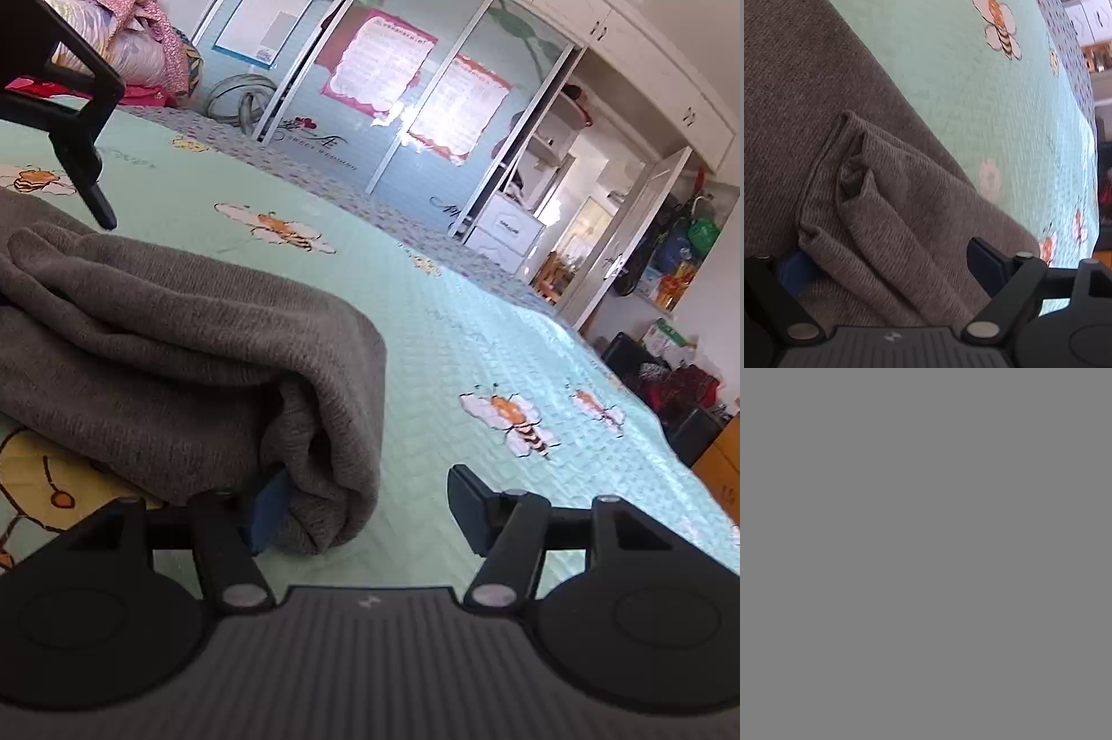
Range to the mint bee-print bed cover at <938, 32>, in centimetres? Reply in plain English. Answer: Looks like 27.7 cm.
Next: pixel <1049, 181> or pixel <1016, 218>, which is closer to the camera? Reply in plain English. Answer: Pixel <1016, 218>, by the look of it.
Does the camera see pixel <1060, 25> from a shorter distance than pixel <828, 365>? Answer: nope
